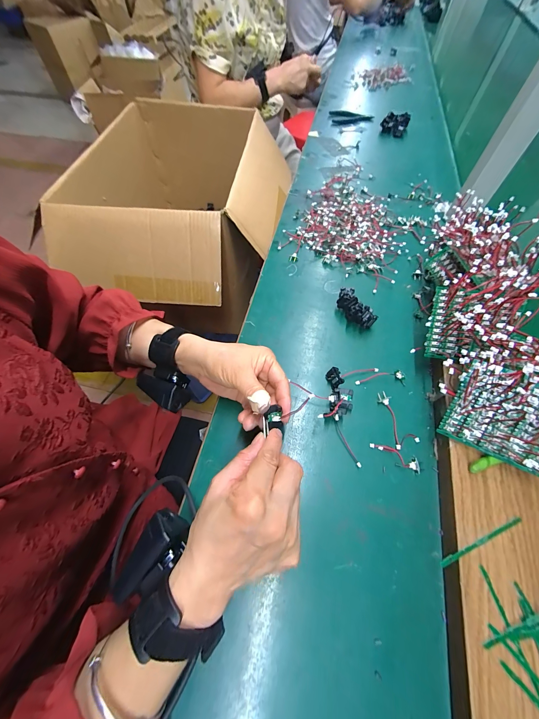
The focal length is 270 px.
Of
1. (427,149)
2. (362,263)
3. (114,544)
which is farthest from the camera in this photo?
(427,149)

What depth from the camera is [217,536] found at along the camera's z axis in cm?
18.7

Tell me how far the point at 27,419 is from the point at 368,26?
189.9cm

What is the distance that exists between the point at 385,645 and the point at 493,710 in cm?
7.0

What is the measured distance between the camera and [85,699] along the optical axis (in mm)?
171

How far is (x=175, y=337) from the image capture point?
1.038 feet

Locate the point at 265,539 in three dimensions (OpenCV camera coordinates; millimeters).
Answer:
(-3, 123, 182)

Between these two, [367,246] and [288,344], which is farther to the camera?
[367,246]

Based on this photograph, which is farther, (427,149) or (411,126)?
(411,126)

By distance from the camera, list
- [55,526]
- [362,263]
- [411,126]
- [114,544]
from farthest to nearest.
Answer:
1. [411,126]
2. [362,263]
3. [114,544]
4. [55,526]

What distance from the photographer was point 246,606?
23.3 centimetres

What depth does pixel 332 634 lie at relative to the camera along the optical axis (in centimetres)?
22.4

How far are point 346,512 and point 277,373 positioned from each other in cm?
15.5

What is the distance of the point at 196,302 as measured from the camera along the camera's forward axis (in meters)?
0.54

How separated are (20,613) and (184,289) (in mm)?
475

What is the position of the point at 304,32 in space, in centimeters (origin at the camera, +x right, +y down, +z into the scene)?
(17.3, -160.7, 130.6)

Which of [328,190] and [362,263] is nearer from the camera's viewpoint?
[362,263]

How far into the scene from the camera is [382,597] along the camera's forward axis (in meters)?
0.24

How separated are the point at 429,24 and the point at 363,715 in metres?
2.28

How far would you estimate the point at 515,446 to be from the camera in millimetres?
248

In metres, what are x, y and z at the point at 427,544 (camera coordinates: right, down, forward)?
(0.149, 0.175, 0.251)

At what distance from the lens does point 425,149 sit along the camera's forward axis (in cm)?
60.3

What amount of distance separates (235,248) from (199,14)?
26.54 inches
